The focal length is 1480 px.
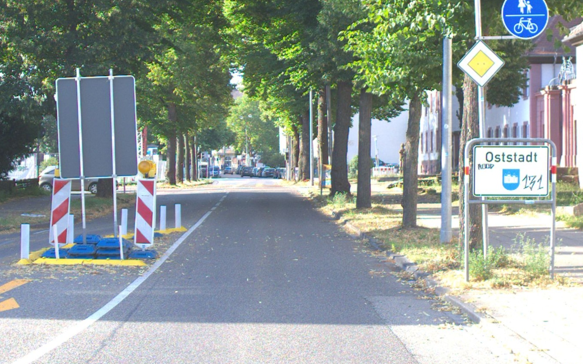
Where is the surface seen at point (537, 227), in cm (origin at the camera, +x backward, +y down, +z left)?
(-2980, 90, -494)

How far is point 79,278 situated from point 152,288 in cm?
167

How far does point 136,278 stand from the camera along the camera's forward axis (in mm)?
19414

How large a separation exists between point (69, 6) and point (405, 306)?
1021 inches

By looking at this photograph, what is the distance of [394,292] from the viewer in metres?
17.8

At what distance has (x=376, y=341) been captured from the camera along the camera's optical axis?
13.0 meters

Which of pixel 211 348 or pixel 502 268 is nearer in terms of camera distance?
pixel 211 348

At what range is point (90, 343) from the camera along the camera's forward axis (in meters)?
12.7

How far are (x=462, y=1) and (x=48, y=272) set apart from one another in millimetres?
6574

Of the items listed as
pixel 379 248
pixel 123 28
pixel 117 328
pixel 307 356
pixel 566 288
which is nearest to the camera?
pixel 307 356

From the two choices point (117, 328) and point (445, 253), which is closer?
point (117, 328)

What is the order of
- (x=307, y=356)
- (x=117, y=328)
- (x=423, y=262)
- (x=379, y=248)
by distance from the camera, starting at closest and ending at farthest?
(x=307, y=356), (x=117, y=328), (x=423, y=262), (x=379, y=248)

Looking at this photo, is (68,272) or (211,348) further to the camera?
(68,272)

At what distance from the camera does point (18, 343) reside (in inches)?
496

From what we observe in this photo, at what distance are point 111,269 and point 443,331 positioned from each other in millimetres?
8081

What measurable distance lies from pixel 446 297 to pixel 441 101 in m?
12.2

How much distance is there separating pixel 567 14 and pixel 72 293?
9.05 m

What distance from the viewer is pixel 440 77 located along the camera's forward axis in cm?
2924

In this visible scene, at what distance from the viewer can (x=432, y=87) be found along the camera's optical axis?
2928 centimetres

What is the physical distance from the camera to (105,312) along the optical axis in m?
15.2

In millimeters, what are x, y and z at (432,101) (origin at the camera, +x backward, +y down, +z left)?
(-29864, -1612, -2839)

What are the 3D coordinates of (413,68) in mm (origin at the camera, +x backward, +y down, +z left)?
(-29313, -2243, -2413)

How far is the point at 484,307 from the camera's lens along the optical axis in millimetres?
15363
